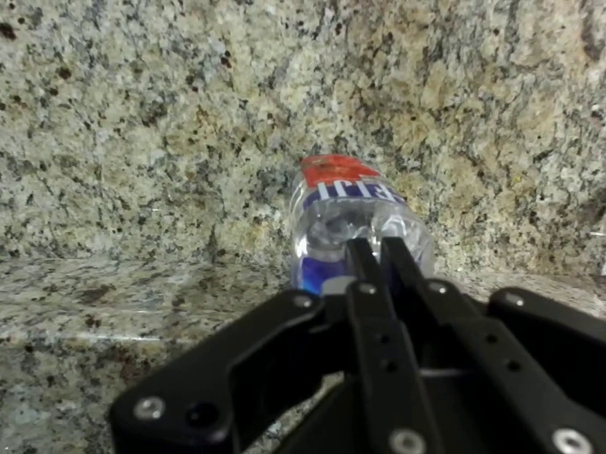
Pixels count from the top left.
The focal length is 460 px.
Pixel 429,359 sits 0.126 m from the camera.
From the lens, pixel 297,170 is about 0.328 m away.
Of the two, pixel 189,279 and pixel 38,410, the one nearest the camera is pixel 38,410.
